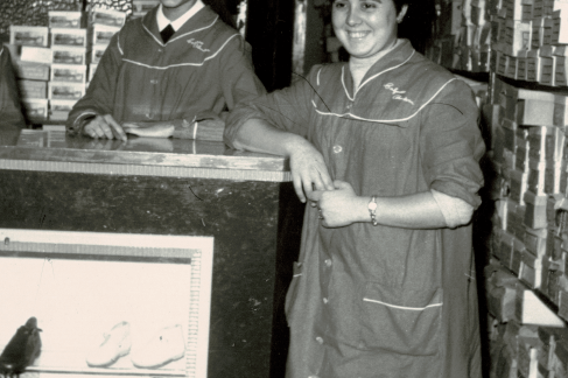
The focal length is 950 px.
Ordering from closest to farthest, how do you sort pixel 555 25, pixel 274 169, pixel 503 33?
pixel 274 169 → pixel 555 25 → pixel 503 33

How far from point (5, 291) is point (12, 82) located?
1421mm

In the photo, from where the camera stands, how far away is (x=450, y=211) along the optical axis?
2269 millimetres

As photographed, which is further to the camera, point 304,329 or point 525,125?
point 525,125

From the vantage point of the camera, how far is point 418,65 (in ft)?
7.99

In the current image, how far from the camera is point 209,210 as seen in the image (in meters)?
2.43

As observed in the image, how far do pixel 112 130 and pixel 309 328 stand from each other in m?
0.79

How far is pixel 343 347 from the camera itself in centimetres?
241

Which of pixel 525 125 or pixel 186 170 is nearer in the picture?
pixel 186 170

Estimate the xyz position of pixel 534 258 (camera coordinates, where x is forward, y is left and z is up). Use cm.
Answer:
(323, -86, -24)

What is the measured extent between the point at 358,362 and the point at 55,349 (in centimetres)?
78

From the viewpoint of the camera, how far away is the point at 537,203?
10.6ft

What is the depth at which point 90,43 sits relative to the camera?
484 centimetres

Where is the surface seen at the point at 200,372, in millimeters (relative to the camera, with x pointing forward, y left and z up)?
(2468, 214, -470)

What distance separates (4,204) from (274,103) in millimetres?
750

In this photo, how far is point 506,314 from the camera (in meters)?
3.62

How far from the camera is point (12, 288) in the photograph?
8.18 ft

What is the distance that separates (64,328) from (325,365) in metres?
0.68

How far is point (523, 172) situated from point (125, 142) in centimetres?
158

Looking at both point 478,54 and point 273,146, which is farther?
point 478,54

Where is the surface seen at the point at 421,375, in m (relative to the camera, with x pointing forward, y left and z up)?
(2.39, -0.35, -0.47)

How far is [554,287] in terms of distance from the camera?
3.02 m

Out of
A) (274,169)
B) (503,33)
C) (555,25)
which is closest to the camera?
(274,169)
